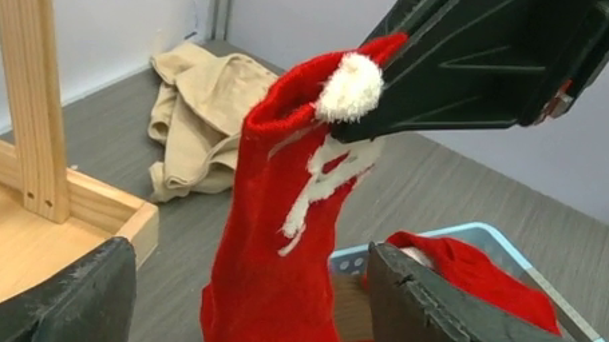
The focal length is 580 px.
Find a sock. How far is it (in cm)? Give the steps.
Location: (462, 262)
Opposite edges: (417, 235), (557, 326)
Apparent size = sqrt((557 - 417)^2 + (326 - 235)^2) = 167 px
Actual size: about 12.3 cm
Depth = focal length * actual size / apparent size = 580 * 12.3 / 167 = 42.7 cm
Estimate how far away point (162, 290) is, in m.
0.54
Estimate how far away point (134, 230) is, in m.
0.53
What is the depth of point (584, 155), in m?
0.73
